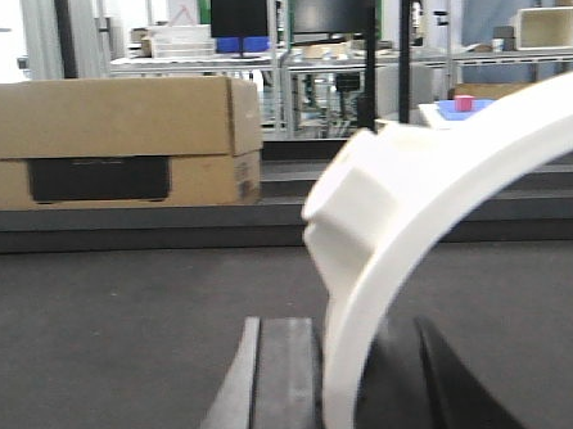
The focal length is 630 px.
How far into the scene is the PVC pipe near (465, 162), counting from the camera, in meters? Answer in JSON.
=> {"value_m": 0.08}
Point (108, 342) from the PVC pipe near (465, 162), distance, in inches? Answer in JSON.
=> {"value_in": 31}
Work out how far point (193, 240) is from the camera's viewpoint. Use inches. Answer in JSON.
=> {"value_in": 43}
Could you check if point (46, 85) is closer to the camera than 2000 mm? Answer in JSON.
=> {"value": true}
